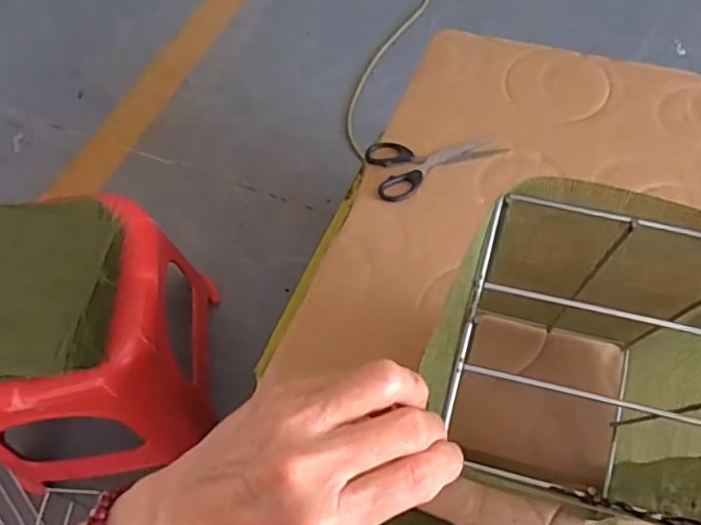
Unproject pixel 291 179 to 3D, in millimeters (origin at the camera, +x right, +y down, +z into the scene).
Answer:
(-104, -147, 1114)

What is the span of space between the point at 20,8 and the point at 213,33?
0.450m

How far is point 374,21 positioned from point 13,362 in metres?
0.998

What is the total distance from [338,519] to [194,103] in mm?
1122

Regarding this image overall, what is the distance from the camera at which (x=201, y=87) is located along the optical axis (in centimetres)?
124.6

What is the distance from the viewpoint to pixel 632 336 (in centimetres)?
47.9

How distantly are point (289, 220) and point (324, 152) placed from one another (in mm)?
153

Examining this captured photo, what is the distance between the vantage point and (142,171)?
1126 mm

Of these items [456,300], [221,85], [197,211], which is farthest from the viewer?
[221,85]

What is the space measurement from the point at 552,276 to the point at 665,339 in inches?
5.52

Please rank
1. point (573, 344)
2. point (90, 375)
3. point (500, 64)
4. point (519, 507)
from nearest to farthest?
point (519, 507), point (573, 344), point (90, 375), point (500, 64)

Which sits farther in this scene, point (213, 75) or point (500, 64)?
point (213, 75)

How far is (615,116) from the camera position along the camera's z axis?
27.22 inches

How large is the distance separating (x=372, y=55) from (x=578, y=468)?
979mm

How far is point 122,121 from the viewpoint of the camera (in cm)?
124.2

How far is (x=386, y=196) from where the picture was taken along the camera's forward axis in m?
0.656

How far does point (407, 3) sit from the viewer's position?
1.331 metres

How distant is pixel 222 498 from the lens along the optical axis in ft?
0.830

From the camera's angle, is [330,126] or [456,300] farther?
[330,126]

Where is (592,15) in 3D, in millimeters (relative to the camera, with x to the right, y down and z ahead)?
(492, -500, 1272)

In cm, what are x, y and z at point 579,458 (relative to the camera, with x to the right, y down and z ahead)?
(19.1, 16.4, 50.5)

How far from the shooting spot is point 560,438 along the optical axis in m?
0.516

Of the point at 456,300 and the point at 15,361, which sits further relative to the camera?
the point at 15,361
